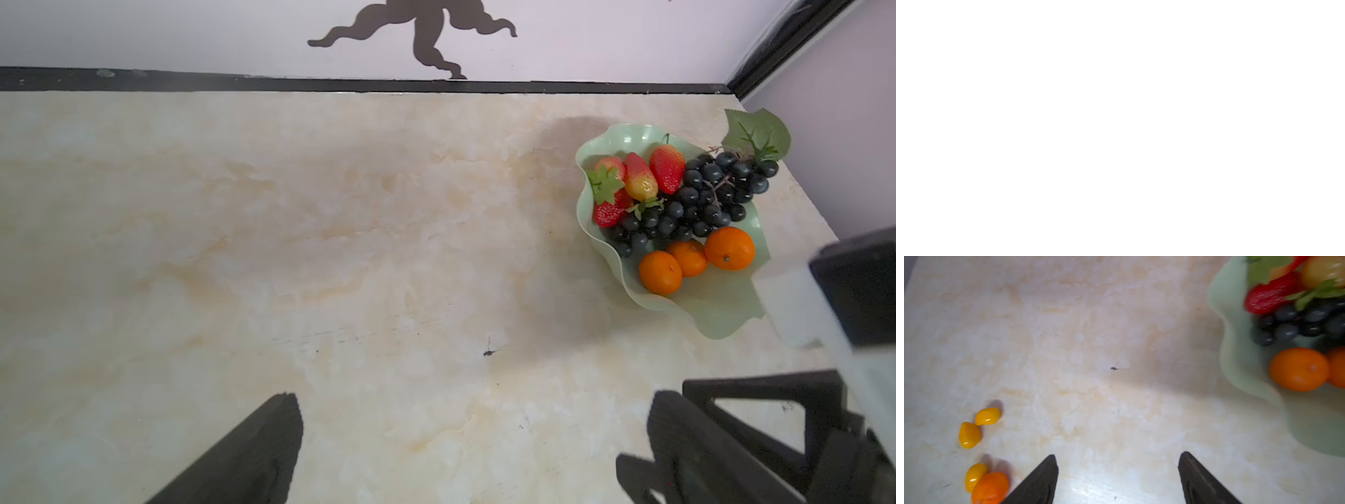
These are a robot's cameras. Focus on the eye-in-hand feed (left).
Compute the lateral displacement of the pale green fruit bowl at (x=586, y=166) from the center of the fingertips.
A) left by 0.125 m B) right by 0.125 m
B)
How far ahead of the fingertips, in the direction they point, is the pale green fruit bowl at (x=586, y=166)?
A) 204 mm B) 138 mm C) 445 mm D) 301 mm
D)
